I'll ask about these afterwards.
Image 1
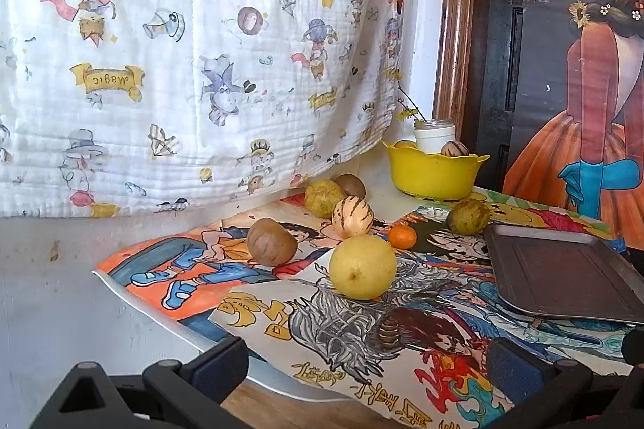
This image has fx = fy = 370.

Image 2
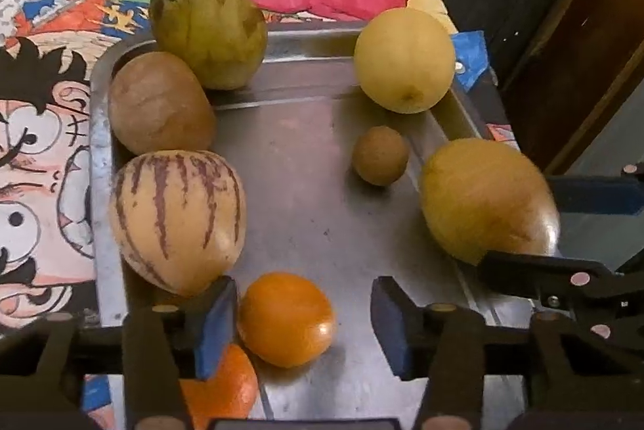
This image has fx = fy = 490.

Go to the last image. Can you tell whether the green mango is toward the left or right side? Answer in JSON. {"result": "left"}
